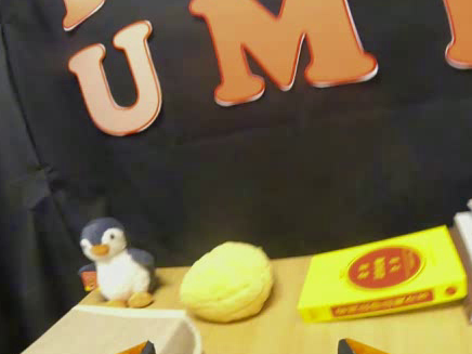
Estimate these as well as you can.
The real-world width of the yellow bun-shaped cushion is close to 146 millimeters.
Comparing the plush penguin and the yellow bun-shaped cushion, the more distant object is the plush penguin.
